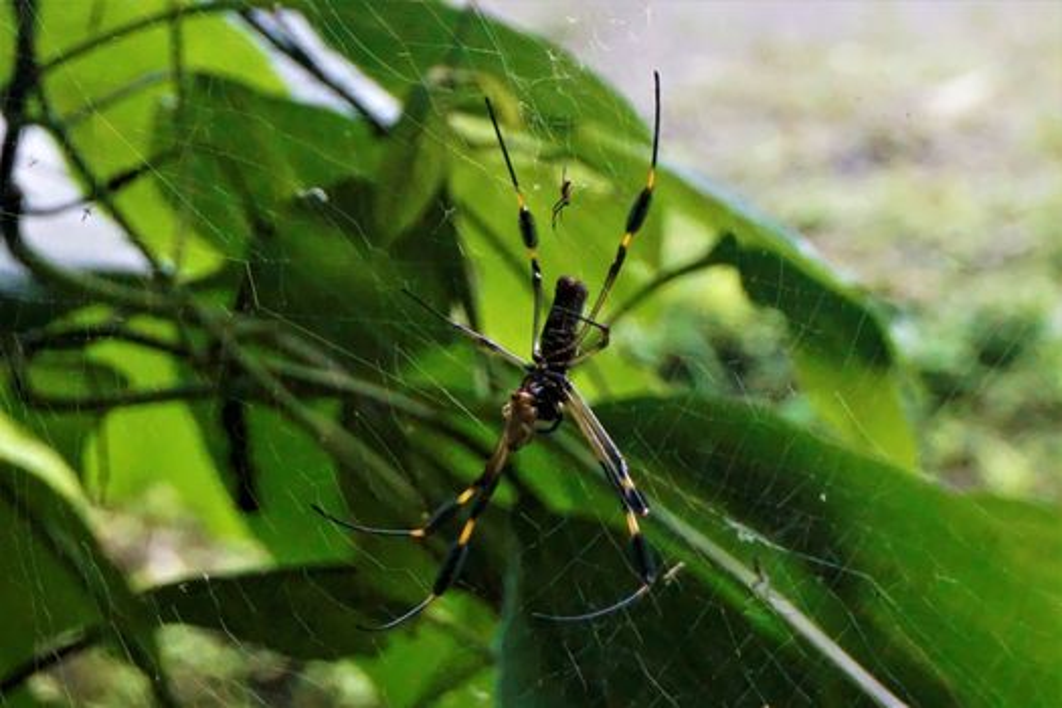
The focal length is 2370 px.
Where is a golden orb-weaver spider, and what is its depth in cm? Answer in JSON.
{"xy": [545, 399], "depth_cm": 47.2}
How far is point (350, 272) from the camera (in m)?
0.452
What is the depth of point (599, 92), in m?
0.475
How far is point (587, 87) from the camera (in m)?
0.470
